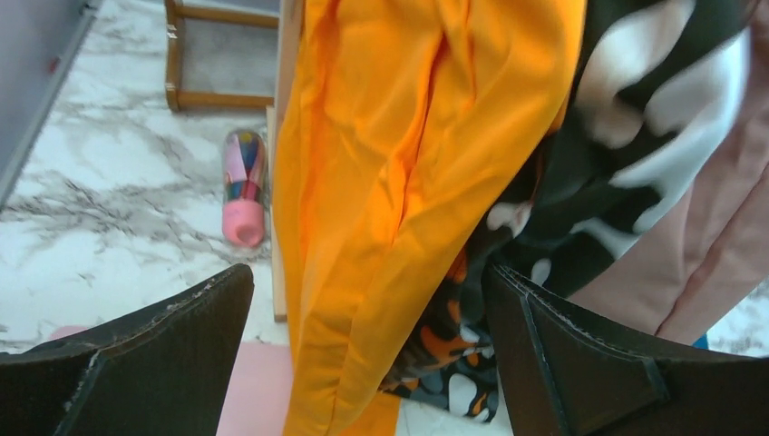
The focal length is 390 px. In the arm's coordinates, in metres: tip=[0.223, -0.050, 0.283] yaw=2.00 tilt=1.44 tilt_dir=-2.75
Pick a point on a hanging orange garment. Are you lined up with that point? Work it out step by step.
Hanging orange garment: pixel (390, 182)
Where the gripper would land if lowered straight down: (364, 281)
Offset right in the picture ≈ 0.003 m
Offset up in the picture ≈ 0.028 m
Picture right, in the arm's axes = (cos(yaw), sin(yaw)) = (cos(2.00), sin(2.00)) = (-0.416, 0.909)
Picture up, in the arm's axes = (-sin(yaw), cos(yaw)) = (-0.909, -0.416)
Move = offset right × picture right + offset up × picture up = 0.003 × (-0.416, 0.909) + 0.028 × (-0.909, -0.416) = (-0.027, -0.009) m
Goal = tip + move = (0.223, -0.050) + (-0.027, -0.009) = (0.196, -0.059) m
Length of the move = √((-0.027)² + (-0.009)²) = 0.028 m
Lined up (within 0.02 m)? 0.028 ≥ 0.02, so no
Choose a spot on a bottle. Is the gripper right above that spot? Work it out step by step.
Bottle: pixel (244, 187)
Where the gripper would land if lowered straight down: (364, 281)
Offset right in the picture ≈ -0.084 m
Offset up in the picture ≈ 0.189 m
Picture right, in the arm's axes = (cos(yaw), sin(yaw)) = (cos(2.00), sin(2.00)) = (-0.416, 0.909)
Picture up, in the arm's axes = (-sin(yaw), cos(yaw)) = (-0.909, -0.416)
Move = offset right × picture right + offset up × picture up = -0.084 × (-0.416, 0.909) + 0.189 × (-0.909, -0.416) = (-0.137, -0.155) m
Goal = tip + move = (0.223, -0.050) + (-0.137, -0.155) = (0.086, -0.205) m
Length of the move = √((-0.137)² + (-0.155)²) = 0.207 m
Lined up (within 0.02 m)? 0.207 ≥ 0.02, so no
